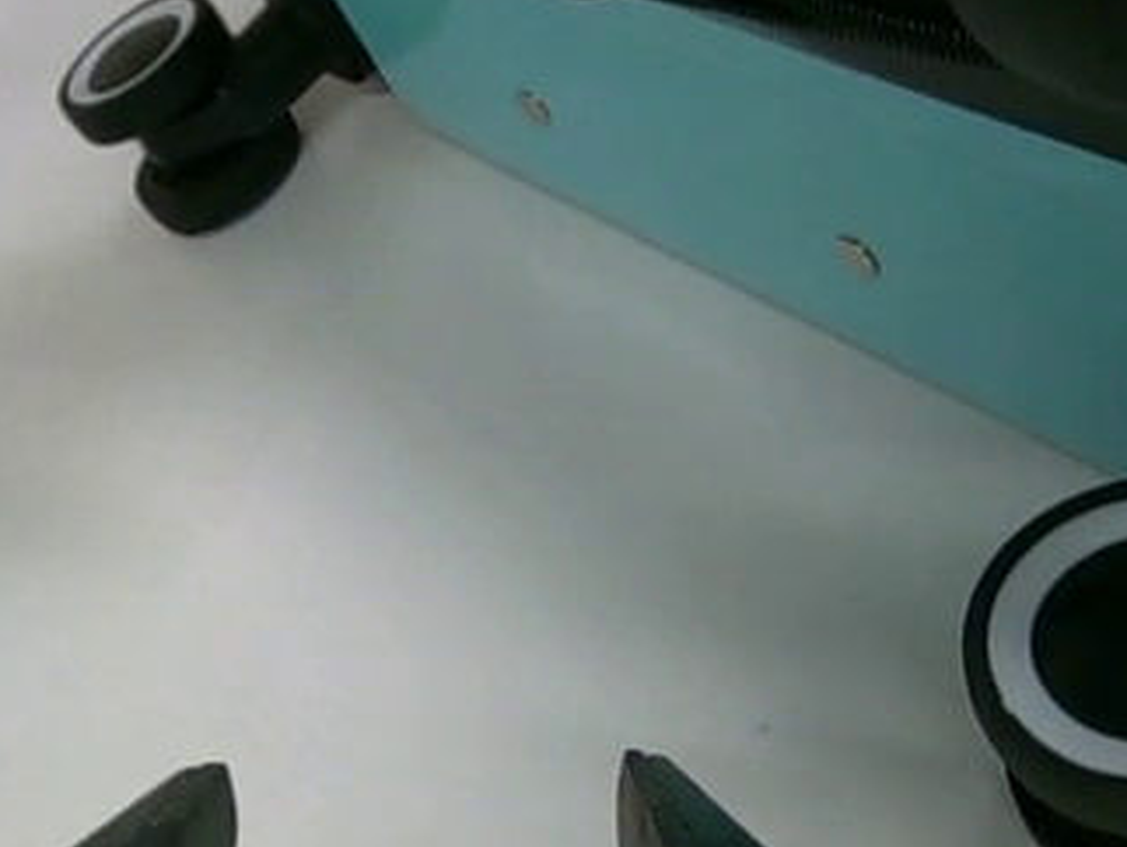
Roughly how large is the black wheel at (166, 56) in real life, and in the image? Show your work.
Physical size ≈ 4.5 cm
Opposite edges: (72, 119), (218, 22)
Apparent size = sqrt((218 - 72)^2 + (119 - 22)^2) = 175 px
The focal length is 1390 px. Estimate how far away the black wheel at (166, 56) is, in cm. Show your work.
Distance = focal length * physical size / apparent size = 1390 * 4.5 / 175 = 35.7 cm
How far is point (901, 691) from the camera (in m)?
0.246
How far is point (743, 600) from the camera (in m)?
0.269
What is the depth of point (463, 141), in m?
0.366
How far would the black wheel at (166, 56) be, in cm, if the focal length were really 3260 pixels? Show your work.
Distance = focal length * physical size / apparent size = 3260 * 4.5 / 175 = 83.8 cm
